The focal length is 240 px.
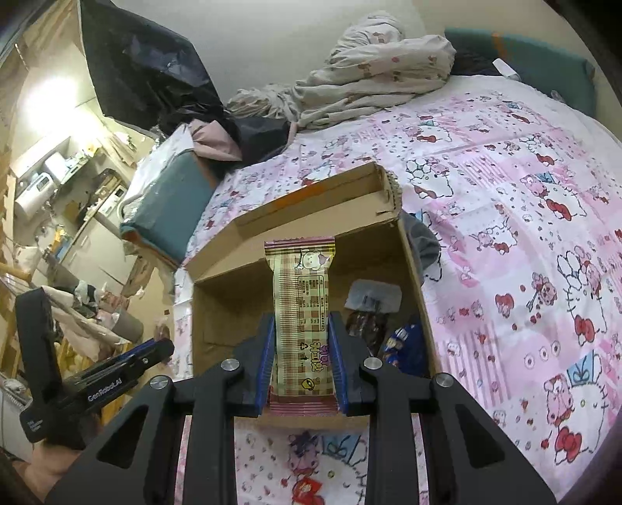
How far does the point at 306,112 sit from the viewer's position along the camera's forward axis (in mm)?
863

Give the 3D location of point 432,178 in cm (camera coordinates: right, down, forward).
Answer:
(24.8, -15.2, 38.6)

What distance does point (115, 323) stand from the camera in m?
1.28

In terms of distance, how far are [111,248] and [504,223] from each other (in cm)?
301.6

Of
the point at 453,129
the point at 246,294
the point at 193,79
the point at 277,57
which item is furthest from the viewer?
the point at 277,57

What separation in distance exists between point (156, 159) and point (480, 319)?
1.17 metres

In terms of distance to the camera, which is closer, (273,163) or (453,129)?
(453,129)

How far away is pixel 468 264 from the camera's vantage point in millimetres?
270

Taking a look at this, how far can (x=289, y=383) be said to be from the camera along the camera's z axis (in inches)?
4.34

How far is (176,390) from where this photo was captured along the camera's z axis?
66mm

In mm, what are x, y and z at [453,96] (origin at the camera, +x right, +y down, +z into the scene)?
(535, -569, 568)

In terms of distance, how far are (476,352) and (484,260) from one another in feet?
0.41

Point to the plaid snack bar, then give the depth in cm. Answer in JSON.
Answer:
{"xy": [302, 326], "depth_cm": 11.6}

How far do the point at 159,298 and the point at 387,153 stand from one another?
1811 millimetres

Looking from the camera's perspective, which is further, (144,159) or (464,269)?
(144,159)

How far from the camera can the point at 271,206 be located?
43.1 cm

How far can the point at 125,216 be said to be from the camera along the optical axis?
0.78 m

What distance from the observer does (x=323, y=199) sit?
0.40 m
